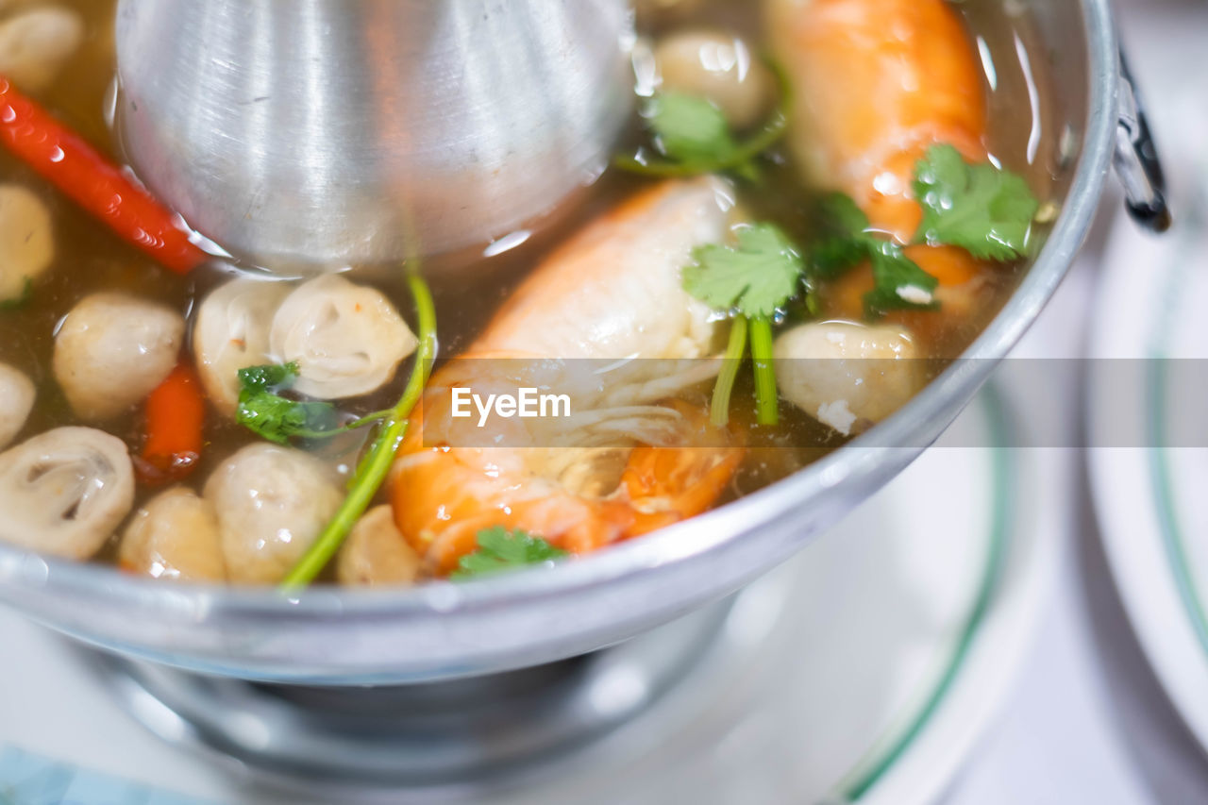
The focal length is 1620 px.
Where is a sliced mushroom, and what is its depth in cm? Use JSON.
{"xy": [340, 337], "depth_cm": 32.3}
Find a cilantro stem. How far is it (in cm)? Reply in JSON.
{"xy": [378, 448], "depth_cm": 31.3}
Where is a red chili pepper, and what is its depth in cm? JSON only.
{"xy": [173, 428], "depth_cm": 31.9}
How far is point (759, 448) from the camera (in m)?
0.32
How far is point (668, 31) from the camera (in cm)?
37.8
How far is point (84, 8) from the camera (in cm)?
37.0
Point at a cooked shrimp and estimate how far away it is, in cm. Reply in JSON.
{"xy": [611, 411], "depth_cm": 32.5}
